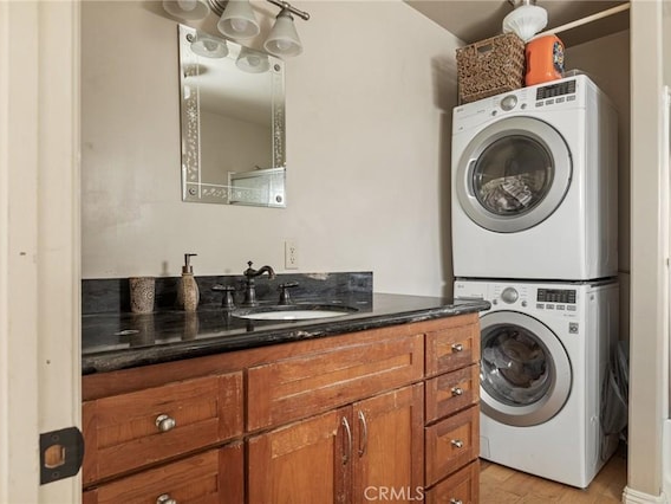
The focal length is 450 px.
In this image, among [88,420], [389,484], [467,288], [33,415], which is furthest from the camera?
[467,288]

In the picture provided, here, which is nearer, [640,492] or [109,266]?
[109,266]

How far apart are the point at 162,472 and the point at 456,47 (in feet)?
9.30

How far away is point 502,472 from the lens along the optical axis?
7.40 feet

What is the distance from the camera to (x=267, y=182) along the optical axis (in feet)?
5.92

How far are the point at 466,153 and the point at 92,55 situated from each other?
5.93 ft

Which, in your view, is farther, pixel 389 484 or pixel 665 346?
pixel 665 346

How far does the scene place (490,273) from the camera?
7.73 ft

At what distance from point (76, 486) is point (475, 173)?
2.35m

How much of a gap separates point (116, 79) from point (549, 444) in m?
2.33

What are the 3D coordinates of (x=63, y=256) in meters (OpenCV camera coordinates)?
(-0.25, 0.00, 0.41)

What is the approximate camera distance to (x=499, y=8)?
97.9 inches

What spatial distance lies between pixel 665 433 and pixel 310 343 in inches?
72.5

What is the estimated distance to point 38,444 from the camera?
0.40 m

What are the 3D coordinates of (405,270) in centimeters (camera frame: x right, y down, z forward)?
(38, 10, 244)

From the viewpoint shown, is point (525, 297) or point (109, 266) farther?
point (525, 297)

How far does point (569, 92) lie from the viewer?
2.09 metres

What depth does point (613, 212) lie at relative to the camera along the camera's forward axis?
2.43 m

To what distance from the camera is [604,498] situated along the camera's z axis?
2013mm

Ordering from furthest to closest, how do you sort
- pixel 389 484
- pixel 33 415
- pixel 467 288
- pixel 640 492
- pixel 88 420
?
pixel 467 288, pixel 640 492, pixel 389 484, pixel 88 420, pixel 33 415

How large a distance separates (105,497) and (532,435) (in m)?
2.00

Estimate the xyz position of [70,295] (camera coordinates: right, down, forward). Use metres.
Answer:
(-0.25, 0.04, 0.42)

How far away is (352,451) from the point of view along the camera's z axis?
1.17 m
